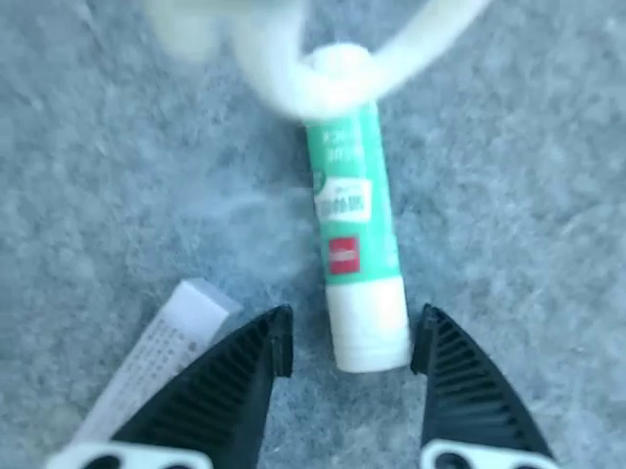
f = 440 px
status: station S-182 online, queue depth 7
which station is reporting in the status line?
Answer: S-182
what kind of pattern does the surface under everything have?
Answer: mottled grey speckles
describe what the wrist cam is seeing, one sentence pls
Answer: A green and white glue stick lies on a speckled grey surface between two black gripper fingers, with a white box-like object at lower left and a blurry white curved thing at the top.
Tell me the distance from the viewpoint to the point at (161,353). Round it.
Answer: Estimated at 0.13 meters.
Is the gap between the camera and the glue stick at (352,225) smaller than 0.05 meters?
Answer: no
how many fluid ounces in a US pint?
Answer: There are 16 US fluid ounces in a US pint.
Tell me the distance between the camera and the surface at (389,119). Round it.
Answer: 0.14 meters from the camera.
